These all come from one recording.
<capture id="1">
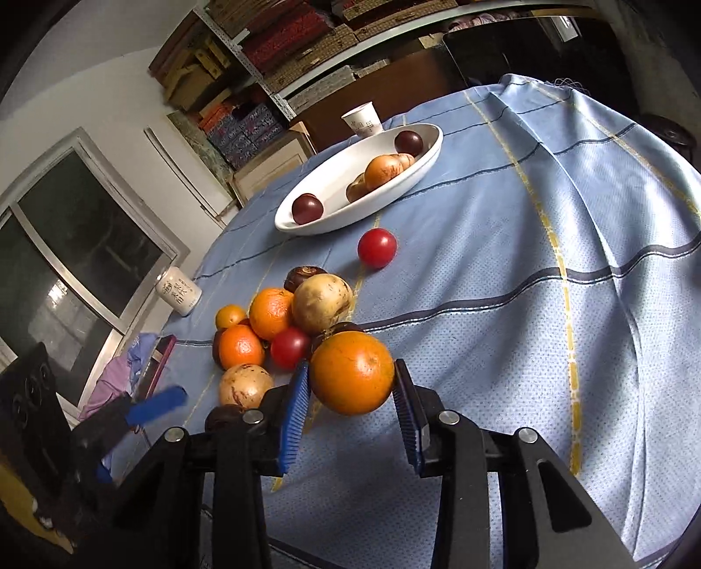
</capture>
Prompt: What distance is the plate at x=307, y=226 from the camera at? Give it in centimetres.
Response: 27.2

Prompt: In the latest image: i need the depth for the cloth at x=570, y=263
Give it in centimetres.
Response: 12.1

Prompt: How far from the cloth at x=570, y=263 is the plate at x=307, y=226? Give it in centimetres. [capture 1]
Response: 23.8

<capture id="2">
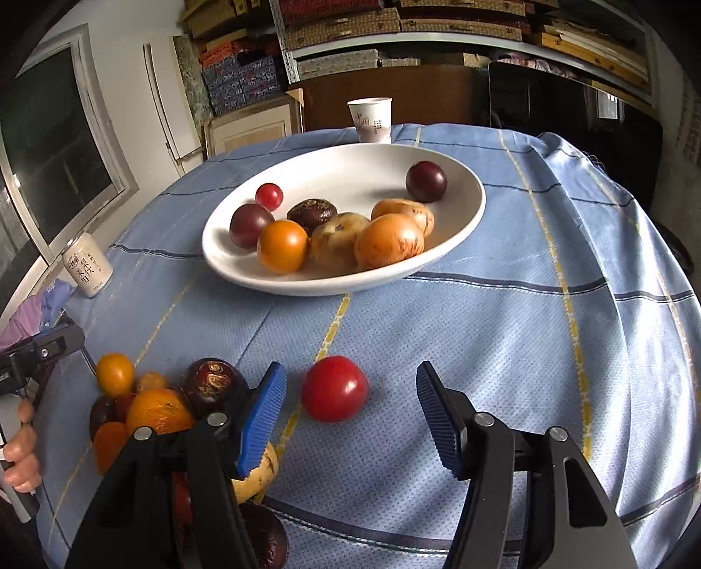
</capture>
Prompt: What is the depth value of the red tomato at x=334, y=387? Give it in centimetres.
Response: 11.5

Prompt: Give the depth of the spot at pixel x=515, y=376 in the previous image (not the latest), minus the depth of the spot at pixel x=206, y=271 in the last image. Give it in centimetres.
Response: -12.6

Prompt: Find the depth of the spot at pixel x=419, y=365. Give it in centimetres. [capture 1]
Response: 14.4

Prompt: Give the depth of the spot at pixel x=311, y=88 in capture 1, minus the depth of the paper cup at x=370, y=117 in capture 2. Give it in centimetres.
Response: 74.8

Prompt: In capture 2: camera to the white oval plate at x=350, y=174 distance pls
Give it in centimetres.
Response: 30.2

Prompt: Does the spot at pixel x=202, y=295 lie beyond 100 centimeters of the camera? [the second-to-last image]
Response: No.

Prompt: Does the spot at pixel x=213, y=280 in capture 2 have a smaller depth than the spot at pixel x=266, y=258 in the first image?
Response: Yes.

